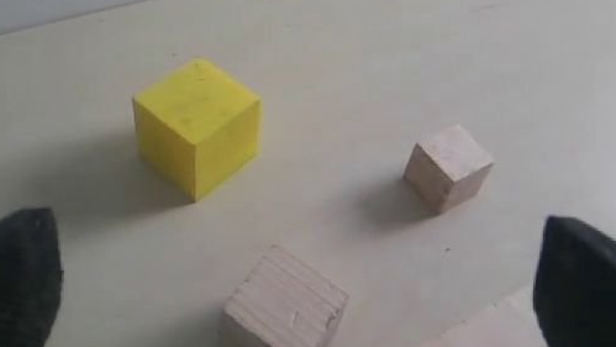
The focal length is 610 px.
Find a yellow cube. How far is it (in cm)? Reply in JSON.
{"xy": [196, 119], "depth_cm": 38.5}
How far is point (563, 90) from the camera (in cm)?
53.4
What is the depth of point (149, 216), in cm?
40.4
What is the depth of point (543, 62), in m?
0.56
